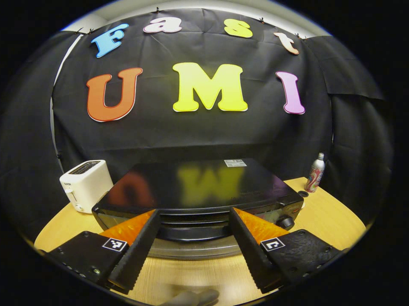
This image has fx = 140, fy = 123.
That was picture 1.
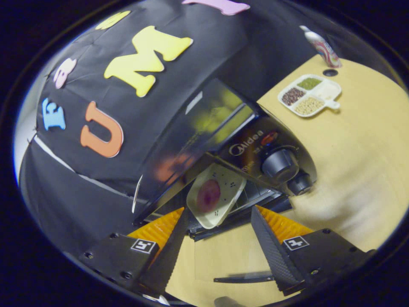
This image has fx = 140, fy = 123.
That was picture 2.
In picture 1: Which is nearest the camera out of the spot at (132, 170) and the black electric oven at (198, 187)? black electric oven at (198, 187)
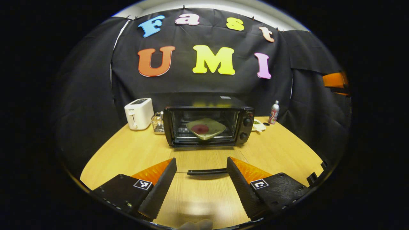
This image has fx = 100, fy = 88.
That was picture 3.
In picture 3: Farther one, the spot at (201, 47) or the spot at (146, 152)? spot at (201, 47)
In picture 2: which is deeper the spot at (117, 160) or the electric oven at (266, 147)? spot at (117, 160)
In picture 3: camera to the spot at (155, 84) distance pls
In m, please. 0.650
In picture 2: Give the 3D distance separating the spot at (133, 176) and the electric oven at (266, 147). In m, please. 0.823
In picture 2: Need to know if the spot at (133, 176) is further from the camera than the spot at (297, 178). Yes.
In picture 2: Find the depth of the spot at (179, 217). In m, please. 0.118
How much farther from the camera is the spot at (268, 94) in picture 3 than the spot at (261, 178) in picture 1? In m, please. 0.536
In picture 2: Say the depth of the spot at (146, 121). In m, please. 0.552
